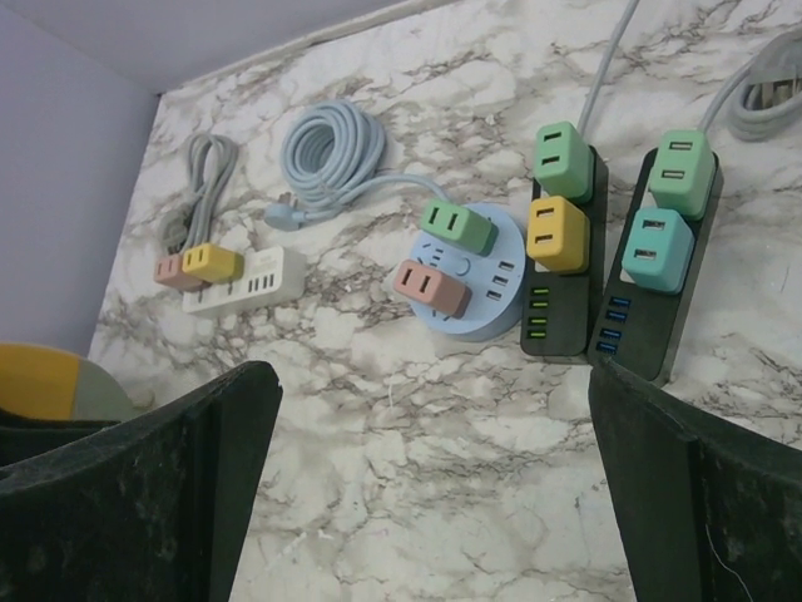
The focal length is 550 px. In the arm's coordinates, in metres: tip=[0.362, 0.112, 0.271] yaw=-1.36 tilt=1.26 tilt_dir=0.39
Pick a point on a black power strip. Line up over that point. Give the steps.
Black power strip: pixel (639, 325)
Where the gripper would land: (637, 445)
Offset right in the image ~ 0.016 m
Offset up in the image ~ 0.071 m
Image right, in the arm's axes = (cos(yaw), sin(yaw)) = (cos(-1.36), sin(-1.36)) = (0.209, -0.978)
Image up, in the arm's axes = (-sin(yaw), cos(yaw)) = (0.978, 0.209)
Move = offset right * image right + offset up * image up = 0.016 * (0.209, -0.978) + 0.071 * (0.978, 0.209) = (0.073, -0.001) m
New position = tip + move = (0.362, 0.112) + (0.073, -0.001) = (0.435, 0.111) m
Length of the move = sqrt(0.073**2 + (-0.001)**2) = 0.073 m
Lined up to begin with (within 0.02 m)? 0.073 >= 0.02, so no
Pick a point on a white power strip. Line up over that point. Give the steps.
White power strip: pixel (271, 285)
Where the gripper would land: (637, 445)
Offset right in the image ~ -0.328 m
Offset up in the image ~ 0.169 m
Image right, in the arm's axes = (cos(yaw), sin(yaw)) = (cos(-1.36), sin(-1.36)) = (0.209, -0.978)
Image up, in the arm's axes = (-sin(yaw), cos(yaw)) = (0.978, 0.209)
Move = offset right * image right + offset up * image up = -0.328 * (0.209, -0.978) + 0.169 * (0.978, 0.209) = (0.097, 0.356) m
New position = tip + move = (0.362, 0.112) + (0.097, 0.356) = (0.459, 0.468) m
Length of the move = sqrt(0.097**2 + 0.356**2) = 0.369 m
Lined up to begin with (within 0.02 m)? 0.369 >= 0.02, so no
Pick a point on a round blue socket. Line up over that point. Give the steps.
Round blue socket: pixel (491, 275)
Where the gripper would land: (637, 445)
Offset right in the image ~ -0.085 m
Offset up in the image ~ 0.128 m
Image right, in the arm's axes = (cos(yaw), sin(yaw)) = (cos(-1.36), sin(-1.36)) = (0.209, -0.978)
Image up, in the arm's axes = (-sin(yaw), cos(yaw)) = (0.978, 0.209)
Move = offset right * image right + offset up * image up = -0.085 * (0.209, -0.978) + 0.128 * (0.978, 0.209) = (0.107, 0.110) m
New position = tip + move = (0.362, 0.112) + (0.107, 0.110) = (0.469, 0.222) m
Length of the move = sqrt(0.107**2 + 0.110**2) = 0.153 m
Lined up to begin with (within 0.02 m)? 0.153 >= 0.02, so no
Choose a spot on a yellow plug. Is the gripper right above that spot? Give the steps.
Yellow plug: pixel (558, 225)
Where the gripper would land: (637, 445)
Offset right in the image ~ -0.015 m
Offset up in the image ~ 0.129 m
Image right, in the arm's axes = (cos(yaw), sin(yaw)) = (cos(-1.36), sin(-1.36)) = (0.209, -0.978)
Image up, in the arm's axes = (-sin(yaw), cos(yaw)) = (0.978, 0.209)
Move = offset right * image right + offset up * image up = -0.015 * (0.209, -0.978) + 0.129 * (0.978, 0.209) = (0.123, 0.042) m
New position = tip + move = (0.362, 0.112) + (0.123, 0.042) = (0.485, 0.154) m
Length of the move = sqrt(0.123**2 + 0.042**2) = 0.130 m
Lined up (within 0.02 m)? 0.130 >= 0.02, so no
